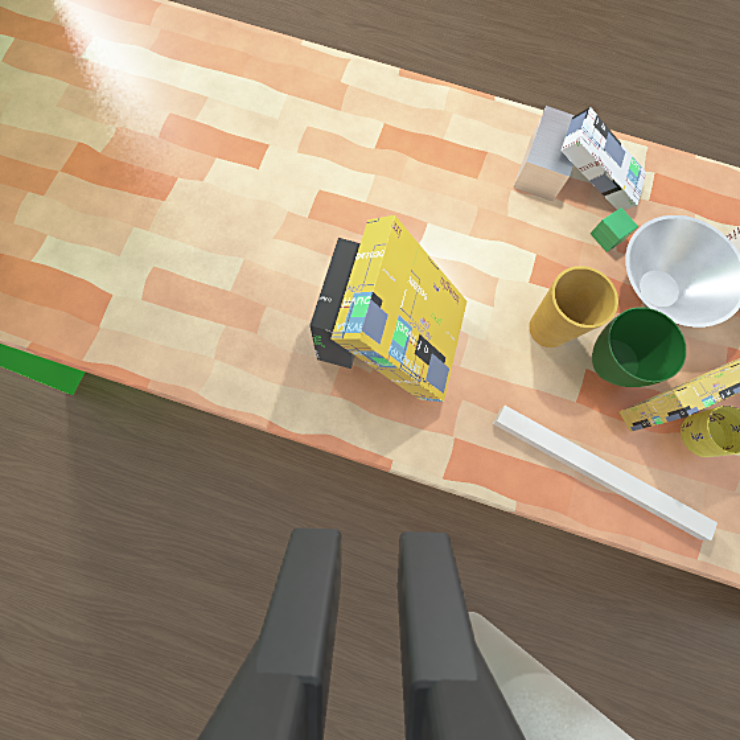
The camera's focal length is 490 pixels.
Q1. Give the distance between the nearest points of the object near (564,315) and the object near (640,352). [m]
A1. 0.01 m

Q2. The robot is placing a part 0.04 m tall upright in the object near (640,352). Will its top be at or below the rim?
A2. yes

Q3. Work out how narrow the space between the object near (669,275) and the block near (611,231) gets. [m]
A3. 0.02 m

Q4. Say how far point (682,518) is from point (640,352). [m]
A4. 0.19 m

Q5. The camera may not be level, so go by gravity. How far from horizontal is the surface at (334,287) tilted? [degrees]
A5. 0 degrees

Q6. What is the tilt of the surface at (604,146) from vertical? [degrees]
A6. 59 degrees

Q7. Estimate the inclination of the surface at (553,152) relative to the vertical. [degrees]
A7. 90 degrees

